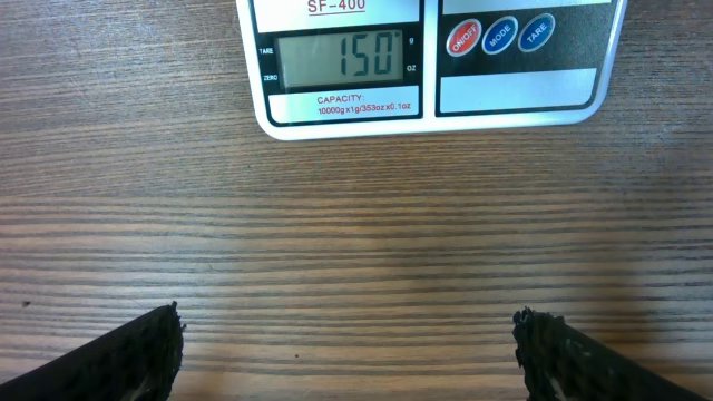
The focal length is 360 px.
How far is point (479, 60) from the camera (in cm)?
14.9
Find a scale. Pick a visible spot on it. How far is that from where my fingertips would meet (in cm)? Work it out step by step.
Where the fingertips would meet: pixel (353, 329), depth ≈ 9.5 cm
Scale: pixel (524, 89), depth ≈ 15.3 cm
Forward = object depth - fingertip depth = 15.3 - 9.5 = 5.8 cm
Right of the fingertips ≈ 7.2 cm
Down from the fingertips ≈ -8.1 cm
Distance = sqrt(forward^2 + right^2 + down^2) = sqrt(5.8^2 + 7.2^2 + (-8.1)^2) = 12.3 cm
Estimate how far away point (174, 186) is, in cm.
18.8
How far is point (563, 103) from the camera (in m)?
0.156
